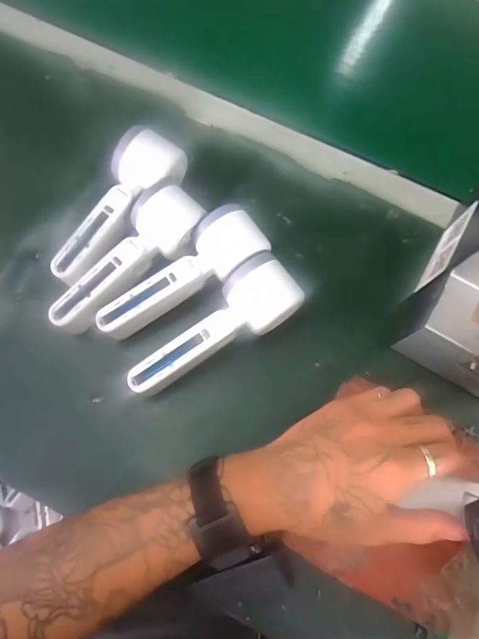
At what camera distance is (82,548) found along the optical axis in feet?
0.928

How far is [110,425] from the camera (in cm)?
36.8

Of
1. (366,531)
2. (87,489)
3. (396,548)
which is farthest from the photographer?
(87,489)

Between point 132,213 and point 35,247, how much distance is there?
0.352 feet

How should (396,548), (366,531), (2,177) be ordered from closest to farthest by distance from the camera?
(366,531) → (396,548) → (2,177)

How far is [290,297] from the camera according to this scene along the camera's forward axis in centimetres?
36.7

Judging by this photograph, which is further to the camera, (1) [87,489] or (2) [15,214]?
(2) [15,214]

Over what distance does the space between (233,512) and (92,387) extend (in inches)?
6.92

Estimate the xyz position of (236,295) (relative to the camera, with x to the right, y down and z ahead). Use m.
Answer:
(-0.003, -0.021, 0.367)

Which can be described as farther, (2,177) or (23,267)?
(2,177)

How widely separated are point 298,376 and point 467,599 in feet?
0.716

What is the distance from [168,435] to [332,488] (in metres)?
0.154

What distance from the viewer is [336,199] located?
419 mm

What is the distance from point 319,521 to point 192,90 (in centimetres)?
44.5

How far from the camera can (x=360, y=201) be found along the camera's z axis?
0.416m

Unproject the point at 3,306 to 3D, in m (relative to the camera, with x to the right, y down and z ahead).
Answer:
(-0.221, -0.012, 0.391)

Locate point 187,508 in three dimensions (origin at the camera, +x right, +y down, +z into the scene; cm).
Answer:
(-3.5, 13.0, 28.8)

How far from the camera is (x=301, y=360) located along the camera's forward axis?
38.8 centimetres

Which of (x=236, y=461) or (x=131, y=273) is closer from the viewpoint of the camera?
(x=236, y=461)

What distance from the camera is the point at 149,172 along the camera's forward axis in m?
0.383

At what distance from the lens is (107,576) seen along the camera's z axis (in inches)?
10.70

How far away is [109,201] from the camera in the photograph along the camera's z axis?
15.01 inches

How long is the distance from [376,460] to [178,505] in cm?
13.7
